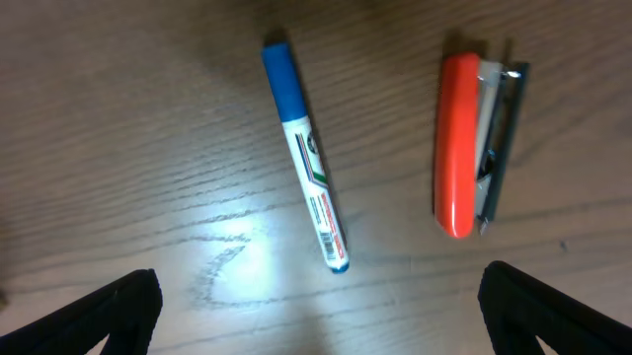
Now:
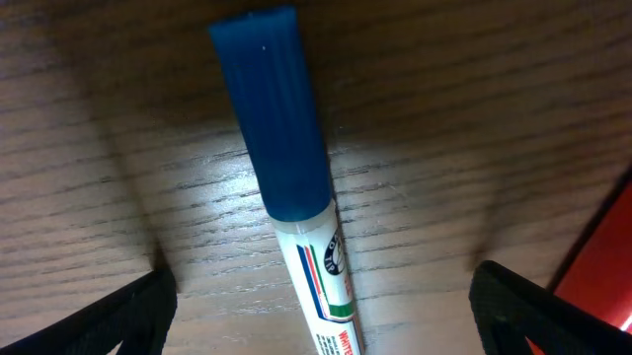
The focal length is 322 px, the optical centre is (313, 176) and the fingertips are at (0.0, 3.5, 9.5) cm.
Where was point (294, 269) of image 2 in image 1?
[295, 150]
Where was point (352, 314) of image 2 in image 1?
[327, 182]
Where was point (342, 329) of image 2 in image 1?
[322, 191]
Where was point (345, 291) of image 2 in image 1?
[321, 166]
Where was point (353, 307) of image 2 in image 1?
[326, 179]
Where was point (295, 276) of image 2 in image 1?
[296, 156]
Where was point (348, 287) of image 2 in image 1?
[321, 164]
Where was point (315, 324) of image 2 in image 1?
[308, 188]
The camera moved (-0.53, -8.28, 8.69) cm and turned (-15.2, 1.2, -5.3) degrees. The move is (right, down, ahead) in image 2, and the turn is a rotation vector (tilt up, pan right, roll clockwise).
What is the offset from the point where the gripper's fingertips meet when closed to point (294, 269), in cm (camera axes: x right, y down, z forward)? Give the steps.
Match in image 1: (295, 150)
Lens distortion: small
Without the rotation = (295, 150) rotated by (15.2, -1.2, 5.3) degrees = (294, 58)
Parallax in y = 58 - 269 = -211 px
Pixels from centre = 58 - 176 = -118 px
Depth = (focal length * move down - pixels from centre * move ahead) / parallax = (322 * (-8.28) - (-118) * 8.69) / (-211) = (-2666.16 - (-1025.42)) / (-211) = -1640.74 / (-211) = 7.8 cm
Right of the camera = (x - centre x) * depth / focal length = (294 - 313) * 7.8 / 322 = -0.5 cm
Down from the camera = (y - centre y) * depth / focal length = (269 - 176) * 7.8 / 322 = 2.3 cm
From the fingertips = (right, down, depth) - fingertips = (-0.5, 2.3, 7.8) - (0.0, 3.5, 9.5) = (-0.5, -1.2, -1.7) cm
Between the fingers? no
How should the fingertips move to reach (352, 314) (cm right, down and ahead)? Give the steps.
Match in image 1: (327, 182)
Lens distortion: small
Without the rotation = (327, 182) rotated by (15.2, -1.2, 5.3) degrees = (324, 96)
Parallax in y = 96 - 314 = -218 px
Pixels from centre = 96 - 176 = -80 px
Depth = (focal length * move down - pixels from centre * move ahead) / parallax = (322 * (-8.28) - (-80) * 8.69) / (-218) = (-2666.16 - (-695.2)) / (-218) = -1970.96 / (-218) = 9.0 cm
Right of the camera = (x - centre x) * depth / focal length = (352 - 313) * 9.0 / 322 = 1.1 cm
Down from the camera = (y - centre y) * depth / focal length = (314 - 176) * 9.0 / 322 = 3.9 cm
From the fingertips = (right, down, depth) - fingertips = (1.1, 3.9, 9.0) - (0.0, 3.5, 9.5) = (1.1, 0.4, -0.5) cm
Between the fingers? yes
